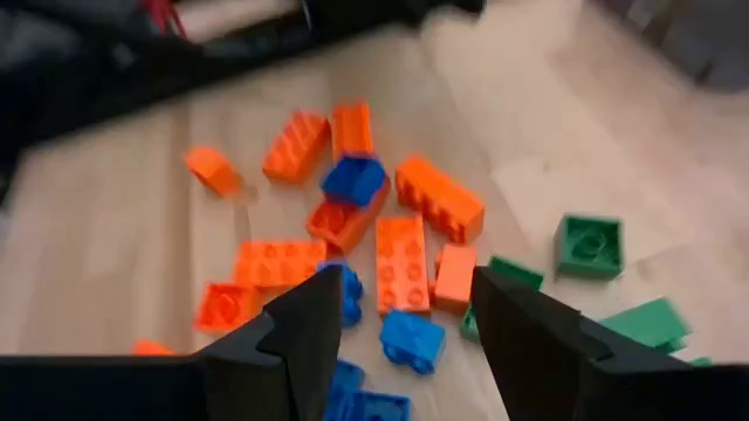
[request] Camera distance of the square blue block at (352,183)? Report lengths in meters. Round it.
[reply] 0.25 meters
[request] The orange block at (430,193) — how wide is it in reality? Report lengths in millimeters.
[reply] 30 millimeters
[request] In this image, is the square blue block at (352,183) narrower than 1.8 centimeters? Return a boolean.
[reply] false
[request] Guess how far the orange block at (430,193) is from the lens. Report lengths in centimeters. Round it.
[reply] 24 centimeters
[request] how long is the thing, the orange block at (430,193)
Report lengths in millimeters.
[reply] 68 millimeters
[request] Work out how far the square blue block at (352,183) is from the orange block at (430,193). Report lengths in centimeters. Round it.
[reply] 5 centimeters
